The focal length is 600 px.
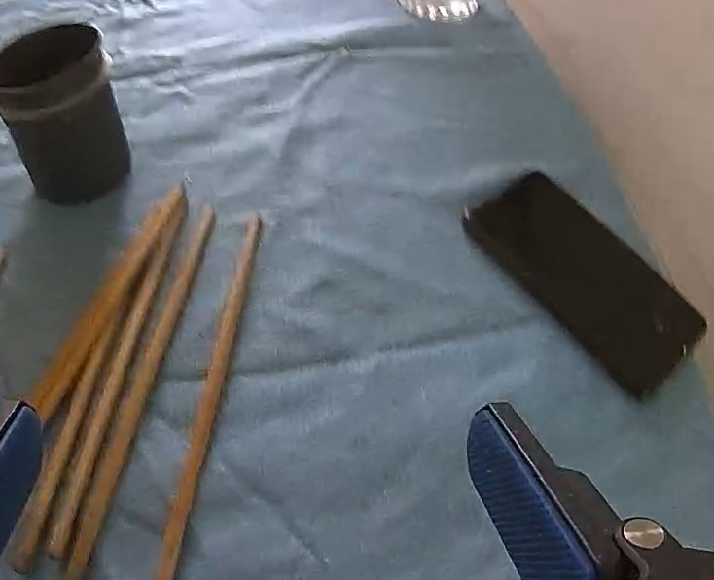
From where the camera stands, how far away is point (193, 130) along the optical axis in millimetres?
419

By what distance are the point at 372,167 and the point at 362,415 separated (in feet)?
0.589

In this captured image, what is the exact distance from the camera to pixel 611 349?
1.046 ft

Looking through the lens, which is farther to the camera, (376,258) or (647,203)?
(647,203)

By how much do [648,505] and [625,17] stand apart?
0.499 metres

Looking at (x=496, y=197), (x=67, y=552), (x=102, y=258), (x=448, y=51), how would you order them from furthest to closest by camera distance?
1. (x=448, y=51)
2. (x=496, y=197)
3. (x=102, y=258)
4. (x=67, y=552)

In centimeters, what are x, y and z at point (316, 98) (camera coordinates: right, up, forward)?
(-2.9, 14.7, 44.5)

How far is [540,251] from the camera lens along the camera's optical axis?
1.175 feet

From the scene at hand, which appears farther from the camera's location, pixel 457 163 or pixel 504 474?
pixel 457 163

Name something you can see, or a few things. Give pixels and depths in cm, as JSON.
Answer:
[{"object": "phone", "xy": [583, 281], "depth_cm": 34.6}]

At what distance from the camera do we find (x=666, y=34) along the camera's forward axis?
48.6 cm

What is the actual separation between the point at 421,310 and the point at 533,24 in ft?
2.024

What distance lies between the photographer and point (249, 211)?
375mm

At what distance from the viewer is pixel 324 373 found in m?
0.313

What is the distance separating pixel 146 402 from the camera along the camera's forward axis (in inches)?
11.58

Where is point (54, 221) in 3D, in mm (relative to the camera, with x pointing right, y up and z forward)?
(-201, 44, 362)

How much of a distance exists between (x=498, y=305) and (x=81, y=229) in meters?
0.268

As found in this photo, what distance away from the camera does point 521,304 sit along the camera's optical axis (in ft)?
1.132
